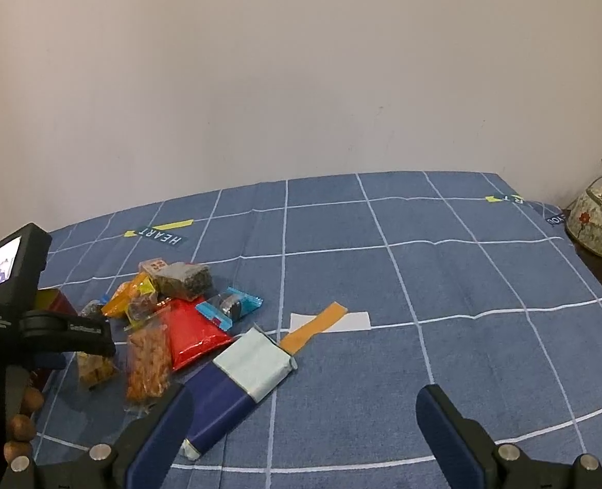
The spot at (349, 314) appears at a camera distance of 0.29 metres.
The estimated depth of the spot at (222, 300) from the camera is 0.29 metres.
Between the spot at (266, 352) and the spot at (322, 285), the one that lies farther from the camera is the spot at (322, 285).
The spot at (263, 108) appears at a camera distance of 0.51 metres.
